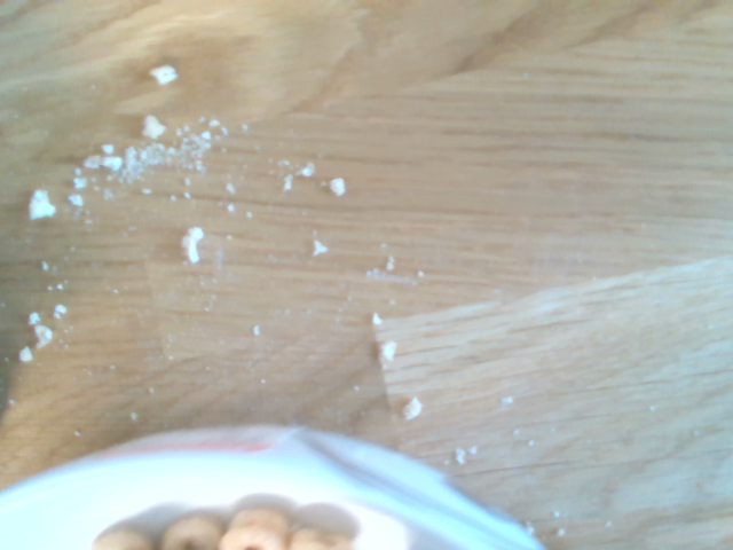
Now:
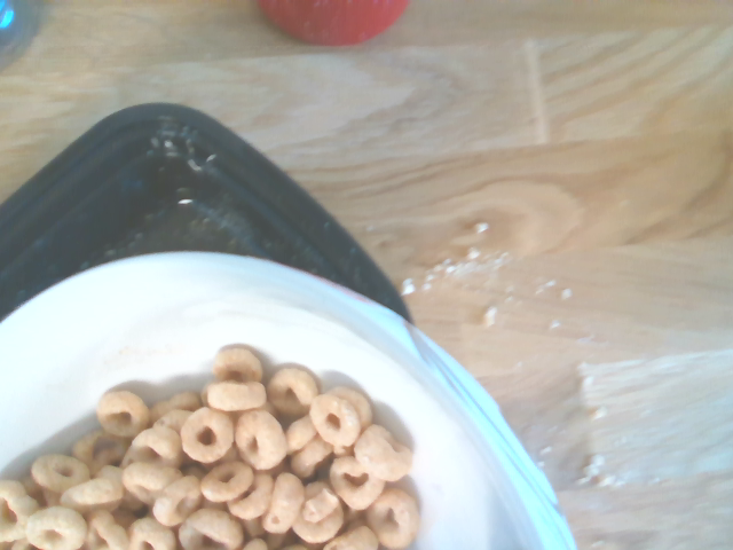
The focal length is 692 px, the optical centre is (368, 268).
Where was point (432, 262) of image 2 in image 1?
[83, 154]
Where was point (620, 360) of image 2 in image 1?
[449, 305]
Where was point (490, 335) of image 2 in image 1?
[200, 279]
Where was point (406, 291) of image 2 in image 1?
[39, 213]
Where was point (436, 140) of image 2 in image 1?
out of view
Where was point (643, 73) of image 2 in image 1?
out of view
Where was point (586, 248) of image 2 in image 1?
[376, 89]
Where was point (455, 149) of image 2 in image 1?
out of view
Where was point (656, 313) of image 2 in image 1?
[523, 205]
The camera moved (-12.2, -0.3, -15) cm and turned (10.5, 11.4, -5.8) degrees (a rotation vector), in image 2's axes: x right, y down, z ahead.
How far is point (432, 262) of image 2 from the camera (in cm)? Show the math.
Match in image 1: (83, 154)
Lens distortion: small
Without the rotation = (83, 154) rotated by (-10.5, -11.4, 5.8) degrees = (-79, 239)
Parallax in x = -79 − 432 = -511 px
Pixels from centre = -79 − 368 = -447 px
Depth = (focal length × move right − pixels from centre × move ahead) / parallax = (692 × (-12.2) − (-447) × (-15)) / (-511) = (-8442.4 − 6705) / (-511) = -15147.4 / (-511) = 29.6 cm
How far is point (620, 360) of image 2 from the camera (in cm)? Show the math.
Match in image 1: (449, 305)
Lens distortion: small
Without the rotation = (449, 305) rotated by (-10.5, -11.4, 5.8) degrees = (300, 436)
Parallax in x = 300 − 620 = -320 px
Pixels from centre = 300 − 368 = -68 px
Depth = (focal length × move right − pixels from centre × move ahead) / parallax = (692 × (-12.2) − (-68) × (-15)) / (-320) = (-8442.4 − 1020) / (-320) = -9462.4 / (-320) = 29.6 cm
